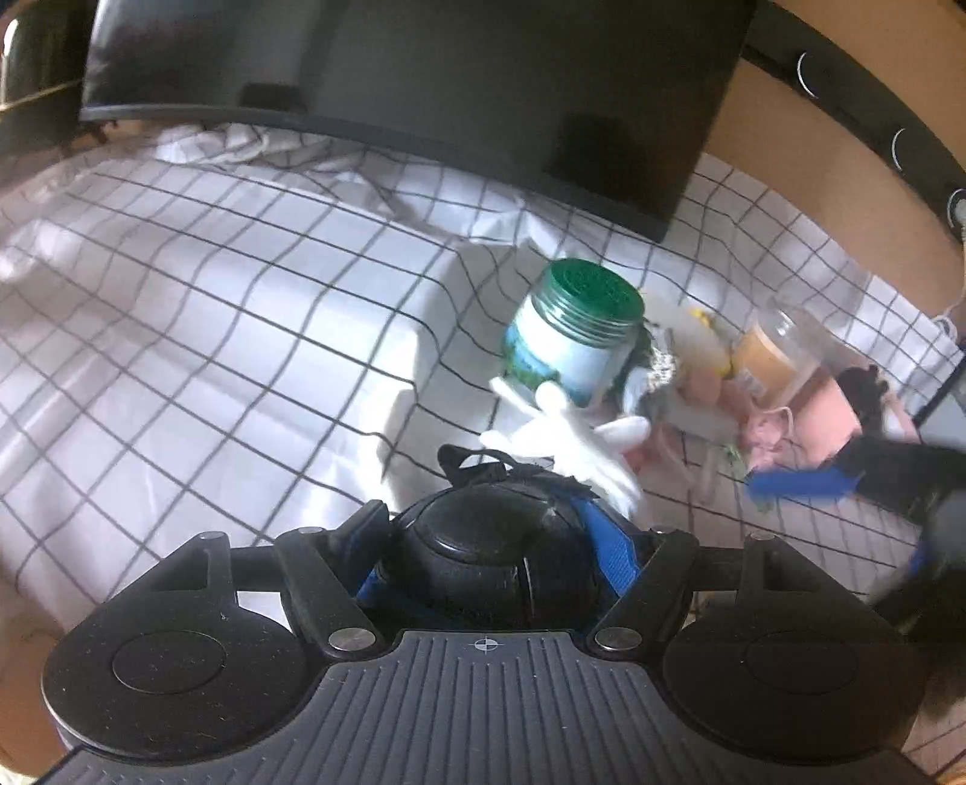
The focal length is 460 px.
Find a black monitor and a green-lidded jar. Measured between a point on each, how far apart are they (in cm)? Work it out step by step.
Black monitor: pixel (588, 104), depth ≈ 30.5 cm
Green-lidded jar: pixel (575, 331), depth ≈ 25.3 cm
Difference in the image plane ≈ 19.7 cm
Depth difference = 30.5 − 25.3 = 5.2 cm
Straight-line distance = √(difference in the image plane² + depth difference²) = √(19.7² + 5.2²) = 20.4 cm
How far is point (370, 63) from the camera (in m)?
0.311
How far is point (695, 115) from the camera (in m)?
0.287
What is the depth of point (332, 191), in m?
0.379
